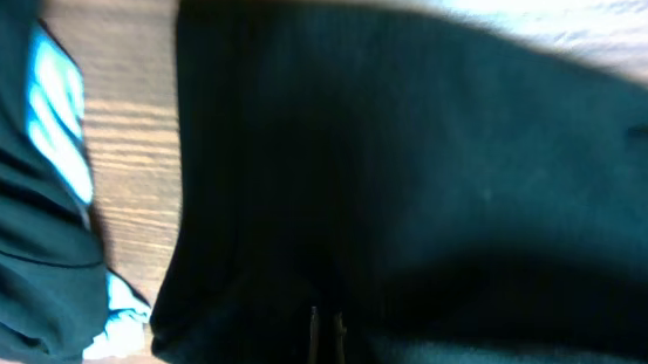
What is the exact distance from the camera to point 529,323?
18.6 cm

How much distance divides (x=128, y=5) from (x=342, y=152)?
100mm

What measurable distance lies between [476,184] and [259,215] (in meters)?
0.100

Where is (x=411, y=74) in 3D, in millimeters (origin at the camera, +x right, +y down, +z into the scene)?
(34, -41, 147)

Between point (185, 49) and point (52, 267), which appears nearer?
point (185, 49)

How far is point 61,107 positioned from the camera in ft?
0.541

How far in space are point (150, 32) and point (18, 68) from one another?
50 millimetres

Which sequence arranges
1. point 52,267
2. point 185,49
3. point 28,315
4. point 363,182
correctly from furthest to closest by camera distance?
point 28,315
point 52,267
point 363,182
point 185,49

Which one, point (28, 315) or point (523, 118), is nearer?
point (523, 118)

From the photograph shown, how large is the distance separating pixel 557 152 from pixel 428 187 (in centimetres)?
5.5

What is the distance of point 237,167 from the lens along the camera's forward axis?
0.174m

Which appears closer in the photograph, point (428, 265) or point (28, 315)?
point (428, 265)

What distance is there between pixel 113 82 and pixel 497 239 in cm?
18.7

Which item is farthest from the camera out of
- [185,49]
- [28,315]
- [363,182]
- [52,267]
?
[28,315]

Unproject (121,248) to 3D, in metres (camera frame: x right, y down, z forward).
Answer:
(-0.125, 0.041, 0.234)

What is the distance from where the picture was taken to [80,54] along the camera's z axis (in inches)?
6.21

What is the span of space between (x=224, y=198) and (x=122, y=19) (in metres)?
0.083

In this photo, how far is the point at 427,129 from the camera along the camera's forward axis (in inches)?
6.19

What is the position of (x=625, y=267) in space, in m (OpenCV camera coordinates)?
(0.143, 0.041, 0.176)

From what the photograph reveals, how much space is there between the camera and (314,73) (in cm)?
14.9

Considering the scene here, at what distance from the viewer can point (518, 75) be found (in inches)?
5.70

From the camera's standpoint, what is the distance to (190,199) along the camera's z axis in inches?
7.23

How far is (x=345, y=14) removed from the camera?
0.450 feet
